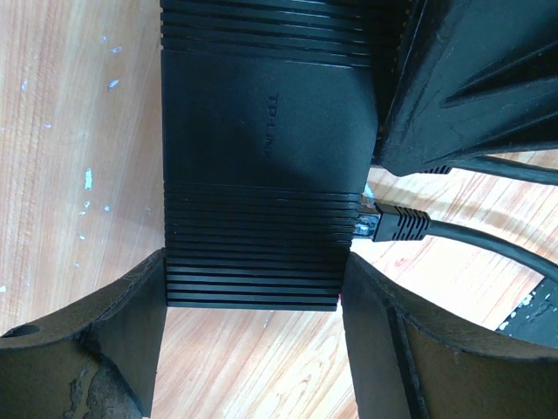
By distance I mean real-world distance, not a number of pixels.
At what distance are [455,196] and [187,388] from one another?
16.5cm

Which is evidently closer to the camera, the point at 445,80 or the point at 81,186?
the point at 445,80

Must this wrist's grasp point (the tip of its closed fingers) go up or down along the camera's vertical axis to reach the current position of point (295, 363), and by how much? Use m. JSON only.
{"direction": "down", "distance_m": 0.063}

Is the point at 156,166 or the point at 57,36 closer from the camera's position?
the point at 57,36

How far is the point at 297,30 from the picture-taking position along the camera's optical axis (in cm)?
10.1

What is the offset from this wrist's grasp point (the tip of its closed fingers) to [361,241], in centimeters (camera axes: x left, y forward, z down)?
(-4.5, 1.8, -0.5)

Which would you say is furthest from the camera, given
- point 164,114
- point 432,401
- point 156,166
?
point 156,166

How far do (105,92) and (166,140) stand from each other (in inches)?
1.42

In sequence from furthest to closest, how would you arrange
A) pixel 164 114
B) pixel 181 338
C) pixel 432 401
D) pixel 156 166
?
1. pixel 181 338
2. pixel 156 166
3. pixel 164 114
4. pixel 432 401

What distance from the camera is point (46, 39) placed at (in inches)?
4.58

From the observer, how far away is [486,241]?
16.2cm

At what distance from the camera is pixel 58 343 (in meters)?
0.058

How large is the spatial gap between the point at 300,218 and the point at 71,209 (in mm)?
91

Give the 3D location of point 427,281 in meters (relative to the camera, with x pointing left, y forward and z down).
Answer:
(-0.070, 0.181, 0.034)

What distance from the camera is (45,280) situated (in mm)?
159

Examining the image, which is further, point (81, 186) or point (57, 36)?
point (81, 186)

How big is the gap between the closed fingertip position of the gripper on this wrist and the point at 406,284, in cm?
7.8

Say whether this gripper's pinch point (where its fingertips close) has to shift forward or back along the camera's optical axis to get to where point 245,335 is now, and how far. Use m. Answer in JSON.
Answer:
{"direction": "forward", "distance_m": 0.037}

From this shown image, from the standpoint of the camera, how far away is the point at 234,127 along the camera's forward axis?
11.1cm

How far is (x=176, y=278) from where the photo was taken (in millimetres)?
131

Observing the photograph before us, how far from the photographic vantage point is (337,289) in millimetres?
140

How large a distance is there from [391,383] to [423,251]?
0.310 ft

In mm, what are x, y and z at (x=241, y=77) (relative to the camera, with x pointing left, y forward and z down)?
(10, 105, -37)

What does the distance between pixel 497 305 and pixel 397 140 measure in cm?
13.0

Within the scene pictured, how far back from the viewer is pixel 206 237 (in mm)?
126

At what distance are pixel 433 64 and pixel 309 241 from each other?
0.220 ft

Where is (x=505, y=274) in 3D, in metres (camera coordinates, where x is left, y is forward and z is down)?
(-0.108, 0.185, 0.031)
